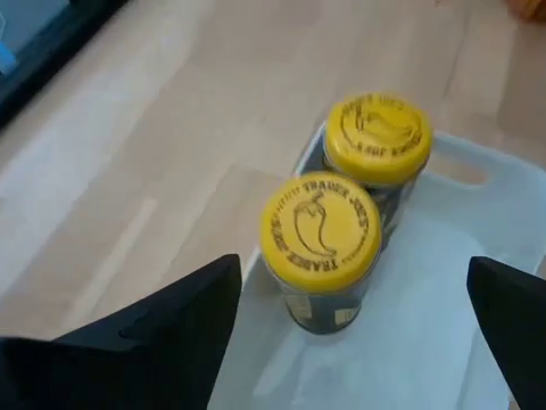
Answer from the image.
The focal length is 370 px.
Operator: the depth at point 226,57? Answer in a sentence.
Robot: Along the camera's viewing axis, point 226,57 is 0.354 meters out.
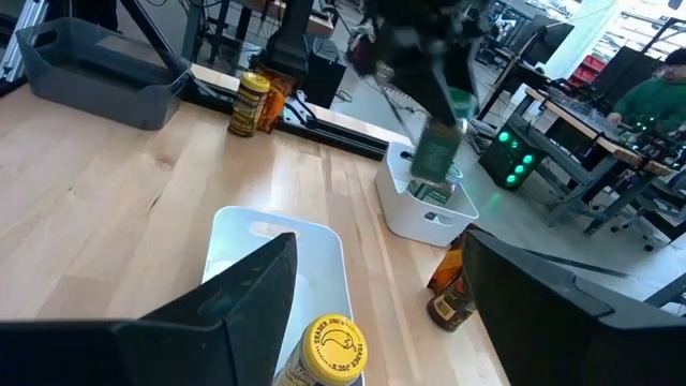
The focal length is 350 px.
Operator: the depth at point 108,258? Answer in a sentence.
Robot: Along the camera's viewing axis, point 108,258 is 0.352 meters out.
